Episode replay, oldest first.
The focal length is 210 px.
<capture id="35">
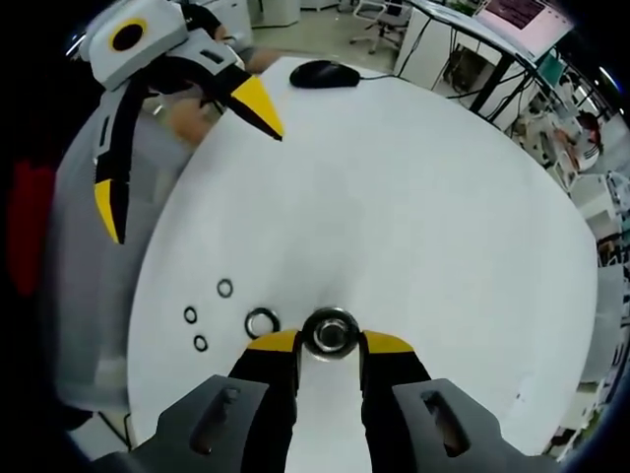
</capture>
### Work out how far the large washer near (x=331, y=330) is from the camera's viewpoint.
126 mm

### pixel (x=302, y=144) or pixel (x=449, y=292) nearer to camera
pixel (x=449, y=292)

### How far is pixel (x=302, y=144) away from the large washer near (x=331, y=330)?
205 mm

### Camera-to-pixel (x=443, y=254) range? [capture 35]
201 mm

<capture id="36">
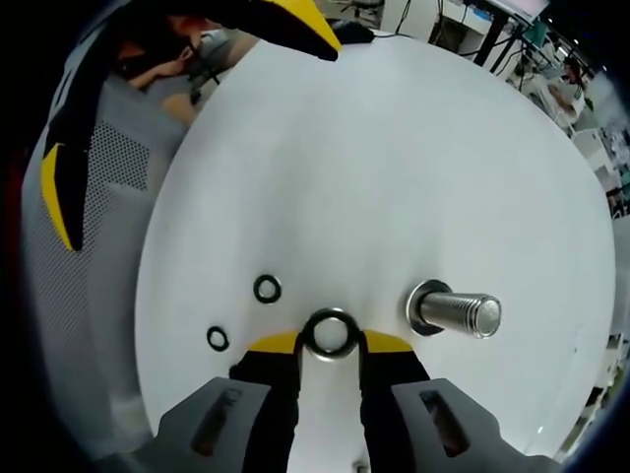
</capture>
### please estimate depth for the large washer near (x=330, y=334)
124 mm

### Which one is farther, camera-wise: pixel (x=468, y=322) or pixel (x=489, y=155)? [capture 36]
pixel (x=489, y=155)

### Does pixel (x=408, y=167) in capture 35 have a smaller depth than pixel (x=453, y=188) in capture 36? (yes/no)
no

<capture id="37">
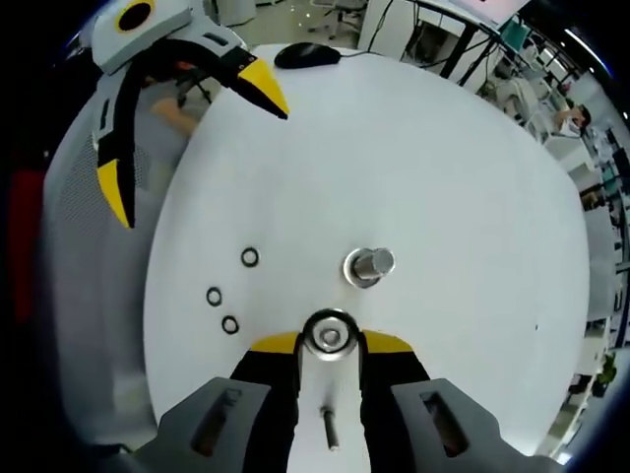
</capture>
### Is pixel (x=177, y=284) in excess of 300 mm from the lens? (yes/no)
no

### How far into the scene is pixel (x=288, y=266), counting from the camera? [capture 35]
195 mm

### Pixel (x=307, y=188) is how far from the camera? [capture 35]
215 mm

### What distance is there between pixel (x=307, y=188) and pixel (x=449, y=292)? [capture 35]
191 mm

